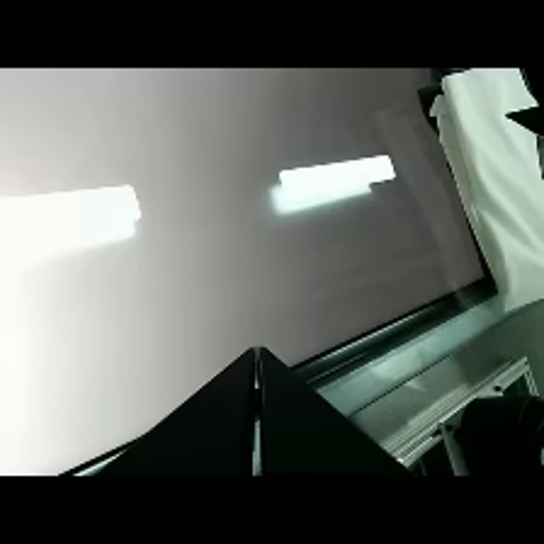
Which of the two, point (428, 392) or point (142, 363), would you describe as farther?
point (428, 392)

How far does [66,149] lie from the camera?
45.2 centimetres

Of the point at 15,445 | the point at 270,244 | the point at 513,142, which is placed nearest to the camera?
the point at 15,445

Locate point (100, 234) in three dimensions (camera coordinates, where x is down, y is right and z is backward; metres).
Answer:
(-0.037, -0.120, -0.457)

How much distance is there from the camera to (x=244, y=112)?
0.58 meters

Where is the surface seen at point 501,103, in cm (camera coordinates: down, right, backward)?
(-24.7, 34.3, -80.7)

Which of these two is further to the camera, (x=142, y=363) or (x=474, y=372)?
(x=474, y=372)

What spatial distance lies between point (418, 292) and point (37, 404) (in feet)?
1.58

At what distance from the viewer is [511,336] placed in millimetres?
837

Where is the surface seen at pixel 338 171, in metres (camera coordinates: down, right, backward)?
(-0.125, 0.097, -0.662)

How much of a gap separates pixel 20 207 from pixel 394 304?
0.44 m

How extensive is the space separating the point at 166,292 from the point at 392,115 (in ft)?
1.40

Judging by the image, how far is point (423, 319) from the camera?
0.72m

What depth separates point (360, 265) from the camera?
2.162 feet

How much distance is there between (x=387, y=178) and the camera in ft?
2.36

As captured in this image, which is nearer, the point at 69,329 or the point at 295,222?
the point at 69,329

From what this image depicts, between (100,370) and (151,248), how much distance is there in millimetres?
109

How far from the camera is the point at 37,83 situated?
1.462 feet

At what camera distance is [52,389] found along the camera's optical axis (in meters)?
0.41

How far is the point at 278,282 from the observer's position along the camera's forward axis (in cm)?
57.4

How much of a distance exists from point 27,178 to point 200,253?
157mm

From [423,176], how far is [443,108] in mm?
102

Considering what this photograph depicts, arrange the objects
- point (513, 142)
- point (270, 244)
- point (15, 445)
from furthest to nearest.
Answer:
point (513, 142)
point (270, 244)
point (15, 445)
